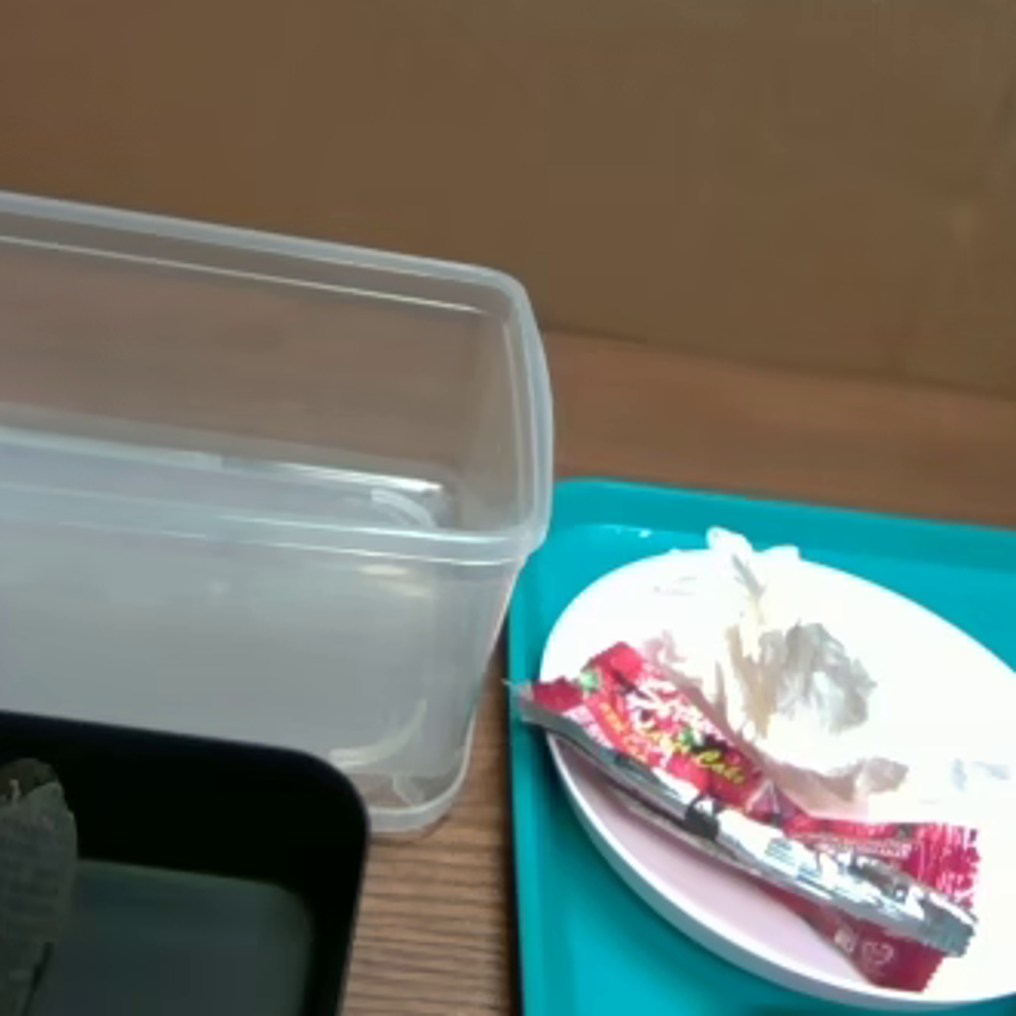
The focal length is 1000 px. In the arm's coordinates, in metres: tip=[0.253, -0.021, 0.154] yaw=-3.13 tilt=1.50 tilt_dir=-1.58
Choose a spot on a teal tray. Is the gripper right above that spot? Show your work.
Teal tray: at (606, 959)
Where the gripper would land: below the image
Error right in the image ≈ 0.050 m
Error up in the image ≈ 0.099 m
Image right, in the arm's axes = (cos(yaw), sin(yaw)) = (cos(-3.13), sin(-3.13)) = (-1.000, -0.012)
Image up, in the arm's axes = (-sin(yaw), cos(yaw)) = (0.012, -1.000)
Move = error right · image right + error up · image up = 0.050 · (-1.000, -0.012) + 0.099 · (0.012, -1.000) = (-0.049, -0.100) m
Goal = tip + move = (0.253, -0.021) + (-0.049, -0.100) = (0.204, -0.121) m
Length of the move = √((-0.049)² + (-0.100)²) = 0.111 m
Lined up (within 0.02 m)? 0.111 ≥ 0.02, so no
